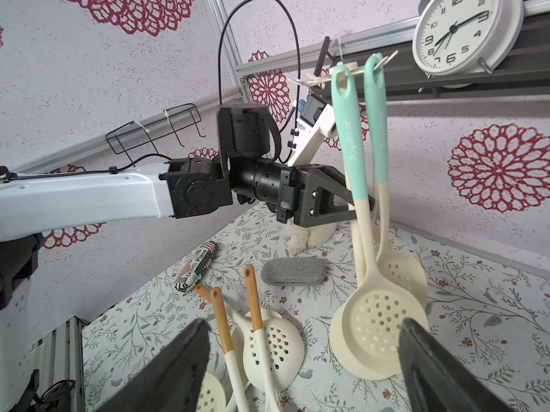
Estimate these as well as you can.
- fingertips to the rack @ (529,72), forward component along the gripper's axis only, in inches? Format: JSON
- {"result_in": 9.0}
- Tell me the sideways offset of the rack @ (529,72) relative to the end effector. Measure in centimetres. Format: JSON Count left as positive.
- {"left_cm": -25.0}
